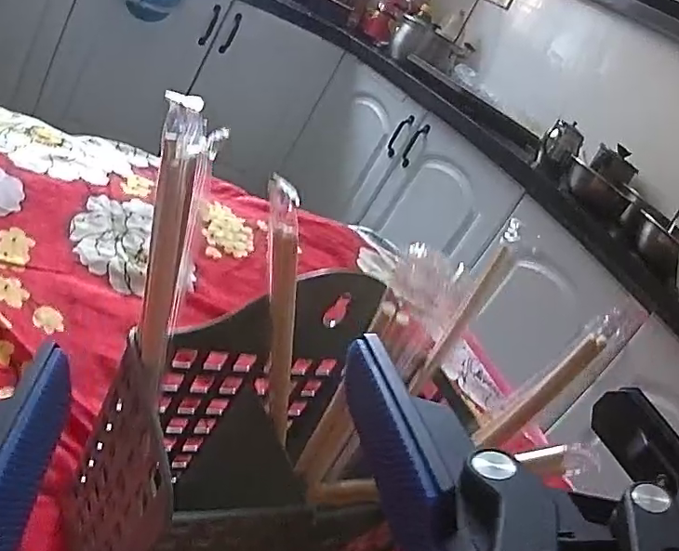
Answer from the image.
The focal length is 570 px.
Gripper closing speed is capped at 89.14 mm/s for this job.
Question: how far between the dark grey perforated utensil basket near column 127, row 491 and pixel column 319, row 266
In m, please. Digits only.
Answer: 0.422

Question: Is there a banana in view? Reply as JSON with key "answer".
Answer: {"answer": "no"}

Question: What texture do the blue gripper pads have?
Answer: Ridged

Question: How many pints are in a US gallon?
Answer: 8 pints

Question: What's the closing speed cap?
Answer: The gripper closing speed is capped at 89.14 mm/s.

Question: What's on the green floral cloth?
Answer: The floral cloth is red, not green.

Question: What's the z-distance of the dark grey perforated utensil basket near column 127, row 491 from the camera? In m, please. Digits only.
Answer: 0.184

